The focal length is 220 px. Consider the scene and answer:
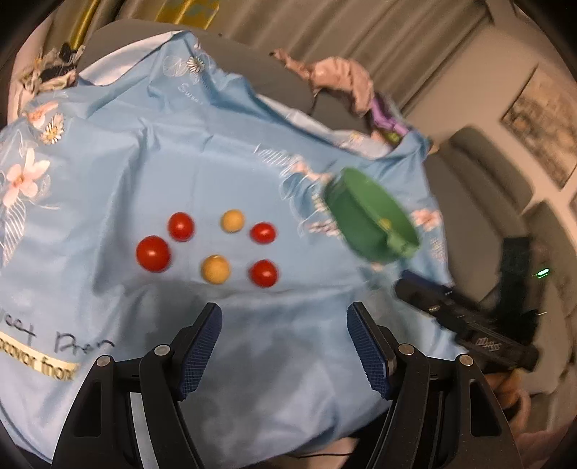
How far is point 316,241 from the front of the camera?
0.31m

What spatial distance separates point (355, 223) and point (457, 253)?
64.4cm

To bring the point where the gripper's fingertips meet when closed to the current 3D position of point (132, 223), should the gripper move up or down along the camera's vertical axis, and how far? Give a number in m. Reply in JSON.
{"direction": "up", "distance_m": 0.058}

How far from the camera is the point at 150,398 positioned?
4.6cm

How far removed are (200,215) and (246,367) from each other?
17.1cm

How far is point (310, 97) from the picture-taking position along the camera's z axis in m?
0.61

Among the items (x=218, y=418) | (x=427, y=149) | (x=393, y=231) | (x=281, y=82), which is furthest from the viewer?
(x=427, y=149)

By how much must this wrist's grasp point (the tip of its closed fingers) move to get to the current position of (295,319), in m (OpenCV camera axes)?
(0.008, 0.036, 0.079)

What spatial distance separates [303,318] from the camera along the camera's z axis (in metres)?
0.21

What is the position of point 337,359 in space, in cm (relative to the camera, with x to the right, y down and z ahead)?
(5.1, 11.6, 20.5)

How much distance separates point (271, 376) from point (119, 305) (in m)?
0.13

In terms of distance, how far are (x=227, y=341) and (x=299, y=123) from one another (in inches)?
25.30

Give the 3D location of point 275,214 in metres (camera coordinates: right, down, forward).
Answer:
(-0.017, -0.048, 0.319)

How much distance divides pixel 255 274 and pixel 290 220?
0.443 ft

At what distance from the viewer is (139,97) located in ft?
1.03

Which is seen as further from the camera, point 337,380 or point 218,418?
point 337,380

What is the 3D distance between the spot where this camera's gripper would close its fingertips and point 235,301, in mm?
56

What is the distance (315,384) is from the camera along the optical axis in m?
0.17

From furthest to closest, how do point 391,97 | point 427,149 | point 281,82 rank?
point 391,97 → point 427,149 → point 281,82

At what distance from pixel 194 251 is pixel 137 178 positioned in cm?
12.3

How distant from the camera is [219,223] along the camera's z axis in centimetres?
24.9

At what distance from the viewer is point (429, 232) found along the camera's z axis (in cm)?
66.6

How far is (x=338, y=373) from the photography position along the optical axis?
0.20 meters

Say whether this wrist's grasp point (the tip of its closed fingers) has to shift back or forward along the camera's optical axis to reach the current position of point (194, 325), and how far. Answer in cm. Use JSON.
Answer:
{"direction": "back", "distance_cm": 4.2}

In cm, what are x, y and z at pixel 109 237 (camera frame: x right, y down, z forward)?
(-14.3, -0.7, 13.7)

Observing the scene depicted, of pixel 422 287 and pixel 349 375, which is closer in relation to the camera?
pixel 422 287

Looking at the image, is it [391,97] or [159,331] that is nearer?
[159,331]
